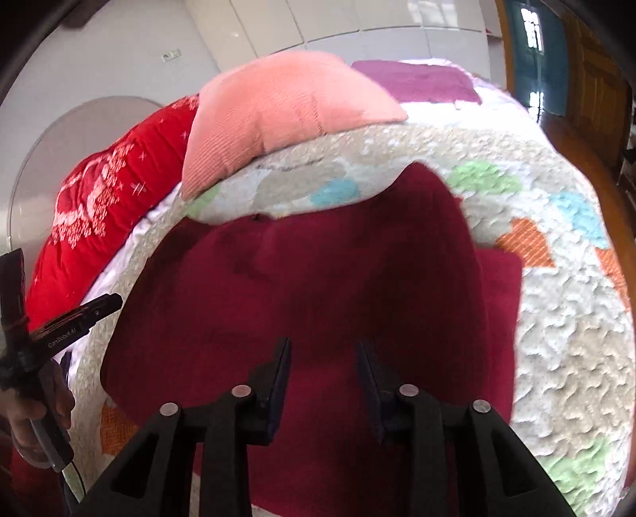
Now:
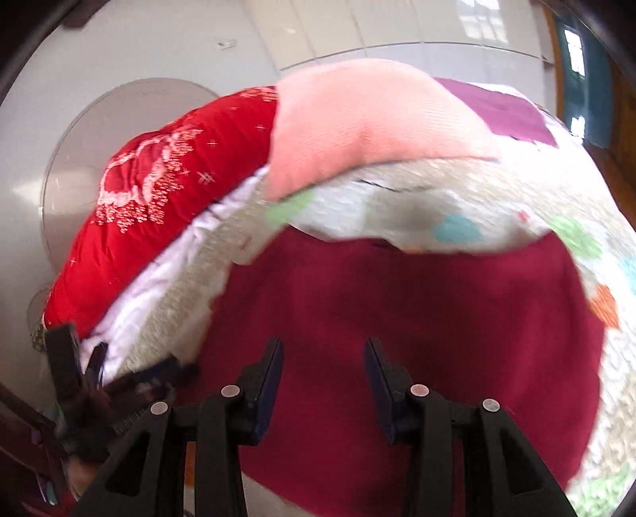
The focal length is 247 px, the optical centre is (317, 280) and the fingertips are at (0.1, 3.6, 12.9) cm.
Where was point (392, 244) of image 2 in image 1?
[267, 216]
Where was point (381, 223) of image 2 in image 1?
[269, 201]
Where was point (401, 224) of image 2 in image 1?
[286, 198]
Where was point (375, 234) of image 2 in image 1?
[258, 211]
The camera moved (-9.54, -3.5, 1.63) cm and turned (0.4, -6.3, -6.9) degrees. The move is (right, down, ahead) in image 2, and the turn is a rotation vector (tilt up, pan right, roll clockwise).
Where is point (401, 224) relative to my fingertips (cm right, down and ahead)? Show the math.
Same point in image 1: (286, 198)
Lens distortion: too large to triangulate
Depth ~ 27.6 cm
Right of the camera ~ 10.0 cm
Down from the camera ~ -6.7 cm
From the fingertips = (right, down, depth) - fingertips = (10.0, -6.7, 27.6) - (0.1, 3.6, 12.9) = (9.9, -10.3, 14.7) cm
Between the fingers? no
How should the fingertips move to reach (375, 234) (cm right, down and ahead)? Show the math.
Same point in image 1: (258, 211)
Lens distortion: small
With the camera's turn undone = (258, 211) rotated by (-0.4, 6.3, 6.9) degrees = (294, 209)
Disparity in x = 294 - 375 = -81 px
Pixels from centre = 294 - 317 = -23 px
Depth = (focal length * move right - pixels from centre * move ahead) / disparity = (247 * (-9.54) - (-23) * 1.63) / (-81) = (-2356.38 - (-37.49)) / (-81) = -2318.89 / (-81) = 28.6 cm
Right of the camera ~ 6.8 cm
Down from the camera ~ -5.6 cm
From the fingertips = (right, down, depth) - fingertips = (6.8, -5.6, 28.6) - (0.1, 3.6, 12.9) = (6.7, -9.2, 15.7) cm
Between the fingers? no
